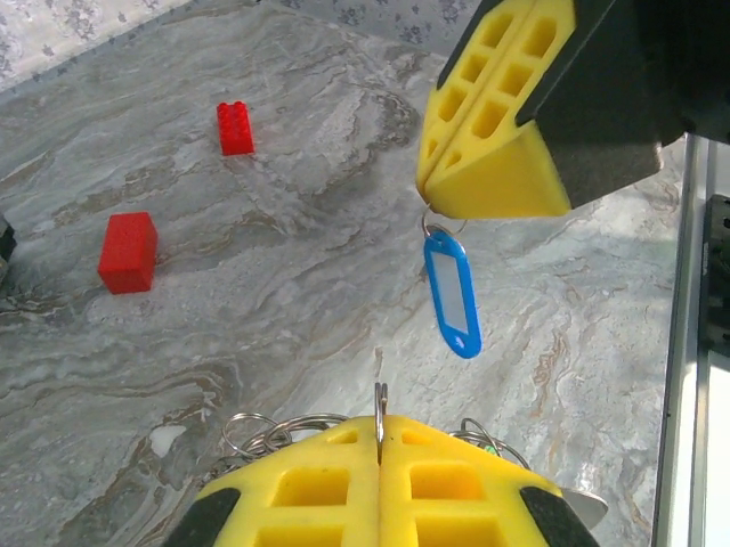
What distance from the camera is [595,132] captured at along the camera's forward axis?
0.12m

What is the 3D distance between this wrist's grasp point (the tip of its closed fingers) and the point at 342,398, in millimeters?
221

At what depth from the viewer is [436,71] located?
0.59 m

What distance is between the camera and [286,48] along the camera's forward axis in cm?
60.8

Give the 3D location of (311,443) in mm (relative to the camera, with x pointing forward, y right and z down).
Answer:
(78, -10, 30)

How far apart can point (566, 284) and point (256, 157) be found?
322 millimetres

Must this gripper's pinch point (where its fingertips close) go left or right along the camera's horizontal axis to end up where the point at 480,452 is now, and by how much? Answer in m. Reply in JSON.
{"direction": "right", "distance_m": 0.017}

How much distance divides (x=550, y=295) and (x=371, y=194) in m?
0.19

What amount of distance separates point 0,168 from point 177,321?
26.8cm

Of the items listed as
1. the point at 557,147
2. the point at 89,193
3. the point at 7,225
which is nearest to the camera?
the point at 557,147

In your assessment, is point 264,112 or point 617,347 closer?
point 617,347

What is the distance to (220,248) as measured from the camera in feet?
1.25

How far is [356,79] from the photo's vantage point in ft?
1.86

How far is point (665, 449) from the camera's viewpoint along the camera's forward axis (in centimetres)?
29.9

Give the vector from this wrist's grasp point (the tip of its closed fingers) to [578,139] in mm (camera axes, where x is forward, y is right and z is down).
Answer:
(24, 53, -70)

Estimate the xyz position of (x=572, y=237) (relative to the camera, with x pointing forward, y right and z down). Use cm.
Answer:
(41.6, 18.8, -3.4)

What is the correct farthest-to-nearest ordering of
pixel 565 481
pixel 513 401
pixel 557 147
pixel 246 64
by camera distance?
pixel 246 64
pixel 513 401
pixel 565 481
pixel 557 147

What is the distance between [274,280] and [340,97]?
0.28m

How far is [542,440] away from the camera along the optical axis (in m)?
0.30

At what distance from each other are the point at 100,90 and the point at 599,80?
22.69 inches

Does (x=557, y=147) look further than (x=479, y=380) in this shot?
No

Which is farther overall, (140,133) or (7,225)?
(140,133)

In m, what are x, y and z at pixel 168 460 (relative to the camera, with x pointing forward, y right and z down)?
(0.275, -0.125, 0.116)

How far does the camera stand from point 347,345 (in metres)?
0.33

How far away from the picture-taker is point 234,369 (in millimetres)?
315

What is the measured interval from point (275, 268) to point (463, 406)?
0.604 ft

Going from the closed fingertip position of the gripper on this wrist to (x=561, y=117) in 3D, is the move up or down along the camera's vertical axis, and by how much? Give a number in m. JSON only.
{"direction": "up", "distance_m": 0.074}
